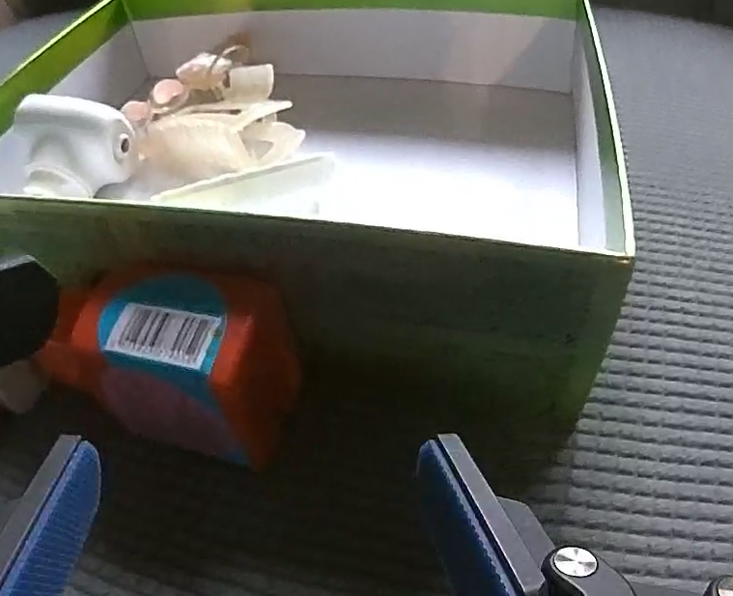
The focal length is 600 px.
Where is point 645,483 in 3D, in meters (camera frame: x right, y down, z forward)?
(0.085, 0.054, 0.159)

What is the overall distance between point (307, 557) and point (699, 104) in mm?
321

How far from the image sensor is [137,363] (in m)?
0.15

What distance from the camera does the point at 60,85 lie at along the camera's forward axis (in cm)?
28.6

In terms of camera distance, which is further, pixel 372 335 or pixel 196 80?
pixel 196 80

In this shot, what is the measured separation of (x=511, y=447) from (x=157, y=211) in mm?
124

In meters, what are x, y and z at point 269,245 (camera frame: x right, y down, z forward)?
(-0.025, -0.014, 0.154)

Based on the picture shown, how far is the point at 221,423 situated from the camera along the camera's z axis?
0.15 meters

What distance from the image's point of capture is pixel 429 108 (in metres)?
0.31

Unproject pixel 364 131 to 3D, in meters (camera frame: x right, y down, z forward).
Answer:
(0.000, -0.084, 0.294)

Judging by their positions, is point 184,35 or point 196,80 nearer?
point 196,80

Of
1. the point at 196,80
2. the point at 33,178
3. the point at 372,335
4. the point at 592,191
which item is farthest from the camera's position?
the point at 196,80

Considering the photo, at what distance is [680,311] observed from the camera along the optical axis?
203 millimetres

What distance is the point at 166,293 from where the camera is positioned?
159 mm

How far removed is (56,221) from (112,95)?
0.649 ft

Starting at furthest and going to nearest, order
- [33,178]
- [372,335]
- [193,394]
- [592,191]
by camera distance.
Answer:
[33,178] → [592,191] → [372,335] → [193,394]

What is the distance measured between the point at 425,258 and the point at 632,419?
0.301 ft

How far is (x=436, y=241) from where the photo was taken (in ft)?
0.45

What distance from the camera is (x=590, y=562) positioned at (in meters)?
0.08

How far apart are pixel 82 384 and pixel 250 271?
0.219 feet

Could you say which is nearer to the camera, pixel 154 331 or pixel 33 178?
pixel 154 331

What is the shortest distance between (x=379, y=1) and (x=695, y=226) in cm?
19.9

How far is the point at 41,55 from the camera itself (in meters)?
0.27
